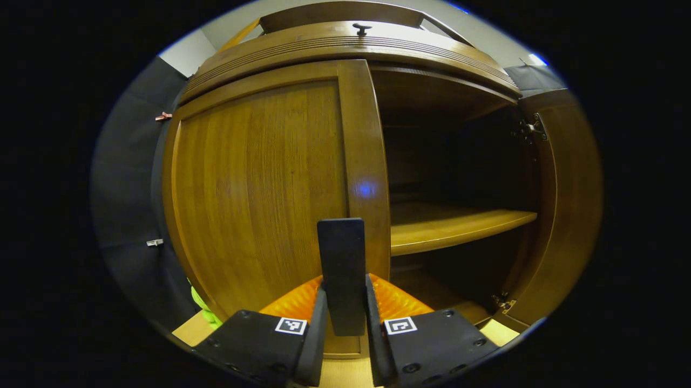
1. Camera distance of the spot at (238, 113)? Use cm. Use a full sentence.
In this image, the depth of the spot at (238, 113) is roughly 14 centimetres.
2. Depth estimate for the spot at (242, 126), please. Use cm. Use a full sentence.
The spot at (242, 126) appears at a camera distance of 14 centimetres.
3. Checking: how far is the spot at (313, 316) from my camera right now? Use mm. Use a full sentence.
From the viewpoint of this photo, the spot at (313, 316) is 76 millimetres away.
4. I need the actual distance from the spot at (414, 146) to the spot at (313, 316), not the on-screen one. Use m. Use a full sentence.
The actual distance between the spot at (414, 146) and the spot at (313, 316) is close to 0.55 metres.
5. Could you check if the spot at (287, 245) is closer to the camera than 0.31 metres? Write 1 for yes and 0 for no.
1
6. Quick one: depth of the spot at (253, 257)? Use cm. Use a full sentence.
From the lens, the spot at (253, 257) is about 15 centimetres away.
